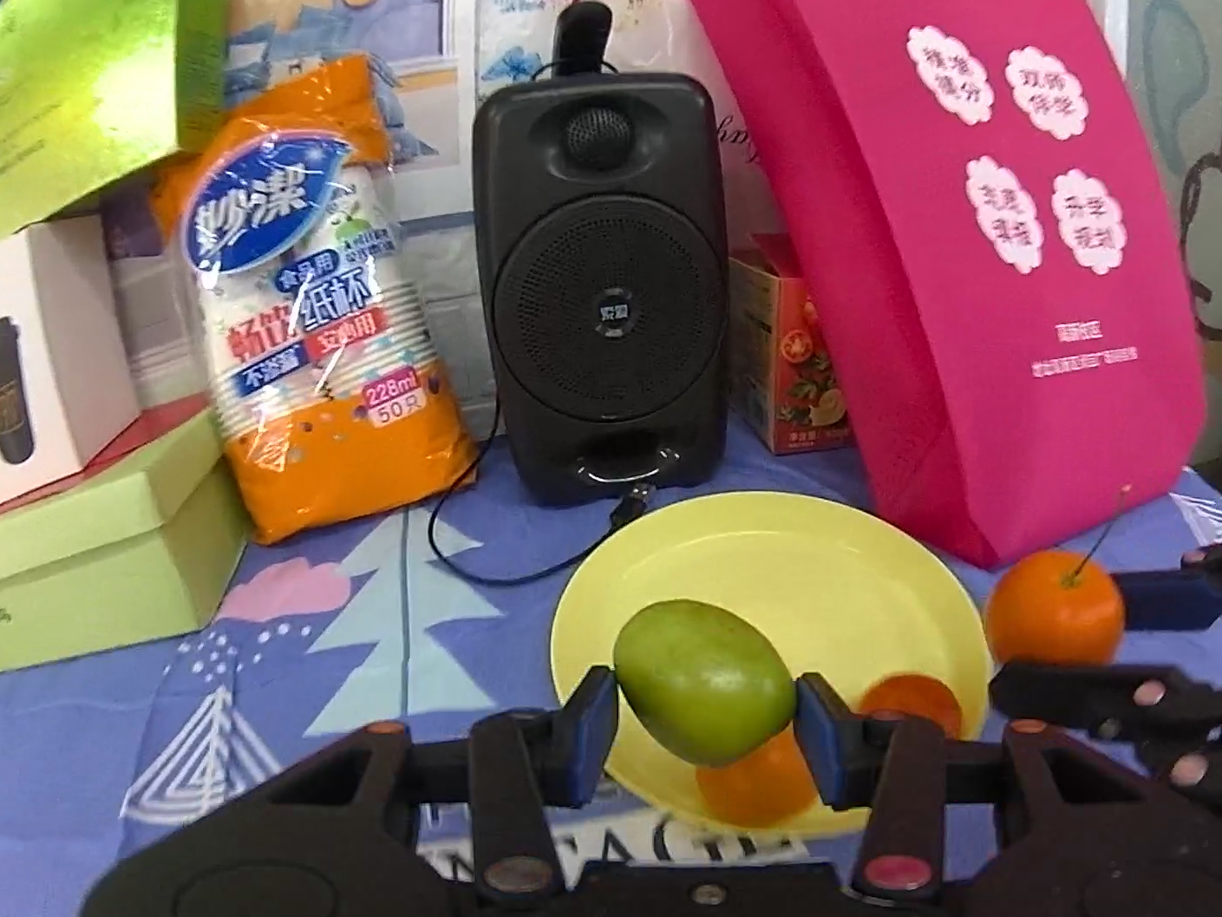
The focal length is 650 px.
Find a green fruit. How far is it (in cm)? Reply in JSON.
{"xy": [708, 685], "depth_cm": 13.6}
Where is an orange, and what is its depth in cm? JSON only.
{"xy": [1055, 612], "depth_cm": 14.8}
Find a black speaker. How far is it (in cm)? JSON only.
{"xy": [597, 173], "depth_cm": 27.4}
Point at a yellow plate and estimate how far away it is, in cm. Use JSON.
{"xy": [852, 599], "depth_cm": 30.1}
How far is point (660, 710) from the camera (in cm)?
13.9
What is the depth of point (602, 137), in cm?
26.8
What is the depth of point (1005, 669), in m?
0.154
